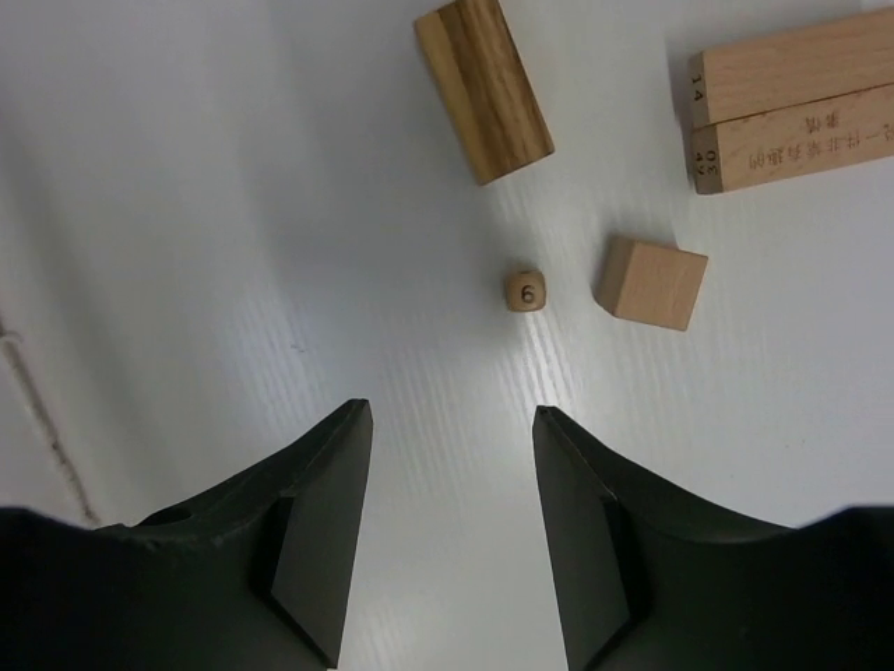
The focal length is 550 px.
A crop window is centered on the striped bar. To re-center it on the cube at (654,281), which way should it slide, right or left? -> right
To set a cup at the far left of the pair in the image, next to which object should it go, the cube at (654,281) or the striped bar? -> the striped bar
